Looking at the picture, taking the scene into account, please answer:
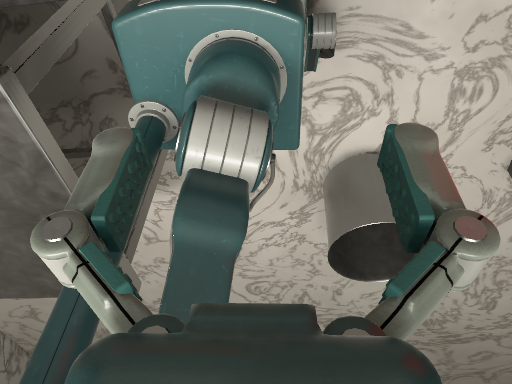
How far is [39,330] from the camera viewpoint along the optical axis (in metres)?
3.35

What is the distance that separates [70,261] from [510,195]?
2.26 metres

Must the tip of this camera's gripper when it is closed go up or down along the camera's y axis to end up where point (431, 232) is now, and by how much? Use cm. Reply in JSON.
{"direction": "down", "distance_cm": 2.4}

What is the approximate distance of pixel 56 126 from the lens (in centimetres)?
178.9

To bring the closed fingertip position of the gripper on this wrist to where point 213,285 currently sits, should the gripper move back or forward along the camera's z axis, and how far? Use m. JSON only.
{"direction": "forward", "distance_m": 0.270}

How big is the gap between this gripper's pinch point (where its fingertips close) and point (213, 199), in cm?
32.5

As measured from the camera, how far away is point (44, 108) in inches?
67.80

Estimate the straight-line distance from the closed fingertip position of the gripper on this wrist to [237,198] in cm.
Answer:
33.3

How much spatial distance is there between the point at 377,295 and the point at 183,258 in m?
2.52

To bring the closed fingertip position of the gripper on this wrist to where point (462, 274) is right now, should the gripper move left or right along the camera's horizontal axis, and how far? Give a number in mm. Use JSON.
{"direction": "right", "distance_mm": 42}

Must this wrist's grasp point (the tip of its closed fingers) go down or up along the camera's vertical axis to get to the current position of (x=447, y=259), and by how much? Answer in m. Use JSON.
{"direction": "down", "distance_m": 0.028}

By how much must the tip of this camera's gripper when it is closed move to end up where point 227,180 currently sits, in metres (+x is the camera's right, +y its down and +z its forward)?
(-0.036, 0.001, 0.352)

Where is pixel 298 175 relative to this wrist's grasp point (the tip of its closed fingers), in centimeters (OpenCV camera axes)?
(20.5, -6.6, 180.3)

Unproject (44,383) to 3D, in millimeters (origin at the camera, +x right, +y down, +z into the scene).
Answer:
(-200, 181, 373)

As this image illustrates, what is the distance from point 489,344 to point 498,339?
9.7cm

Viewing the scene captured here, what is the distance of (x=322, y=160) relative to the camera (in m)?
1.85

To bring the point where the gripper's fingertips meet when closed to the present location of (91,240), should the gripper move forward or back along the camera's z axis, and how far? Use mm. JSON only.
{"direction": "back", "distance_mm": 26}

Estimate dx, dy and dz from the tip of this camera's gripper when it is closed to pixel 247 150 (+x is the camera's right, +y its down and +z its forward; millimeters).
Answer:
(-12, -35, 350)

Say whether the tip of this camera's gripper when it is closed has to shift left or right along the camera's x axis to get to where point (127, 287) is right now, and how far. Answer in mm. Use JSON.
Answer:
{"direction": "left", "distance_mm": 29}

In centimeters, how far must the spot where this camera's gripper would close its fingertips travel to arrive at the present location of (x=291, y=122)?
59.1
